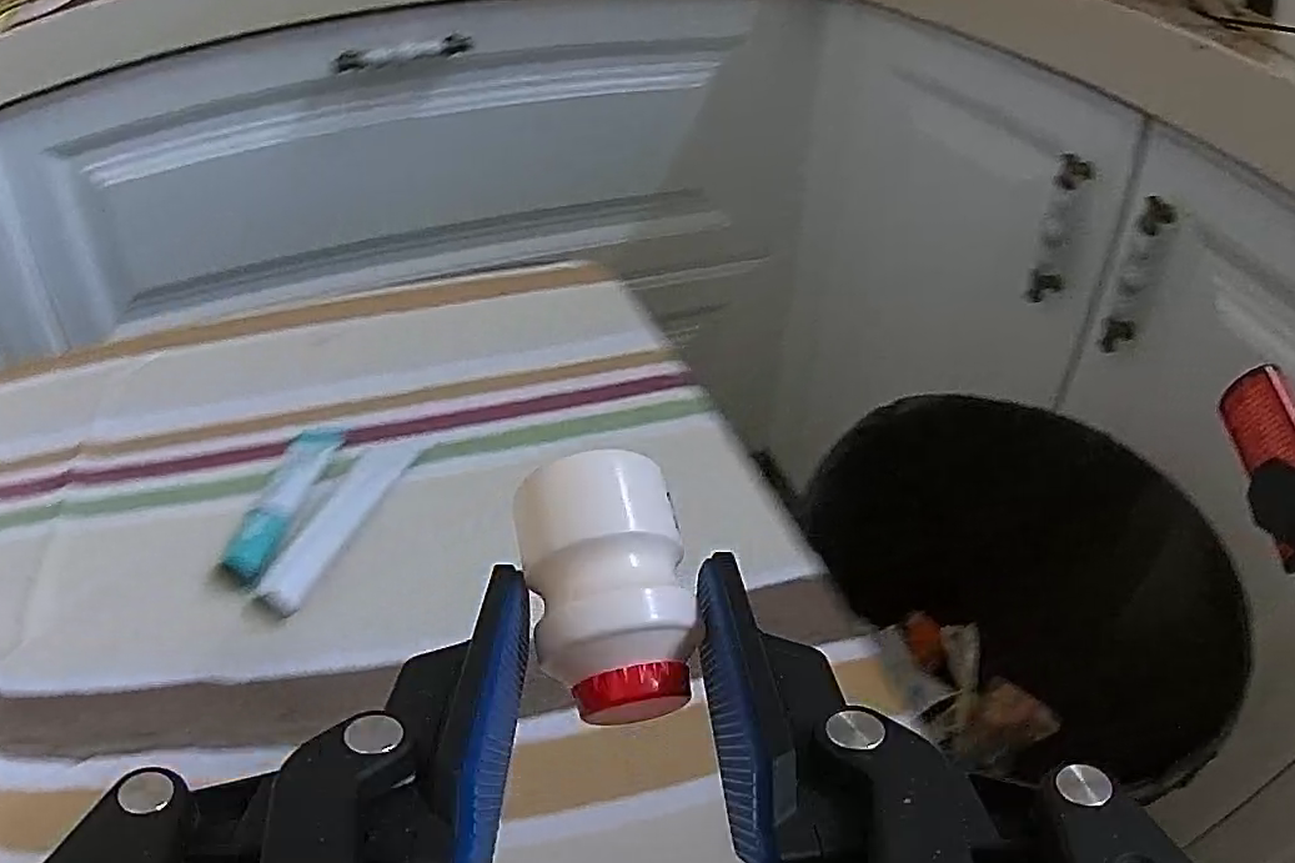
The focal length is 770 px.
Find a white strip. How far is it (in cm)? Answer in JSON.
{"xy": [340, 528], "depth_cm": 26.3}
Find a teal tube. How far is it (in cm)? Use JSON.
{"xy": [284, 497], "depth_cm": 27.3}
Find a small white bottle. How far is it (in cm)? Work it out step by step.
Location: (602, 566)
Edges: (540, 599), (681, 575)
Size in the image = √((681 − 540)² + (599 − 575)²) = 143 px
Actual size ≈ 2.1 cm
Depth = focal length × actual size ÷ size in the image = 770 × 2.1 ÷ 143 = 11.3 cm
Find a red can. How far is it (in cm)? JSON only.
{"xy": [1270, 416], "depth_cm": 14.5}
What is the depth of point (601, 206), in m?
0.76
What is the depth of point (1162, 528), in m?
0.38
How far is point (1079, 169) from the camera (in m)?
0.44
